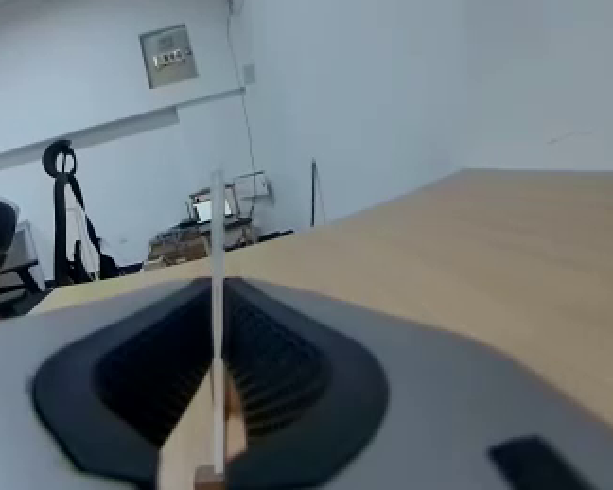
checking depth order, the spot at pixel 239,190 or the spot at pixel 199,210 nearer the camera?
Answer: The spot at pixel 199,210
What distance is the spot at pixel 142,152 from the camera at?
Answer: 2.08 m
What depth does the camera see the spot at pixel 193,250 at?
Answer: 2.17 m
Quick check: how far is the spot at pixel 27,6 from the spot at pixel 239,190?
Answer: 2.77 m
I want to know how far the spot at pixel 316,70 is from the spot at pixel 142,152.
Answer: 1.73 m
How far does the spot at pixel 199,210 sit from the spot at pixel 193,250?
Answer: 0.33 m
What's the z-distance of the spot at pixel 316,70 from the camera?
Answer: 1.16 m
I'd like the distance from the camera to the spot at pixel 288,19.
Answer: 1.16 m
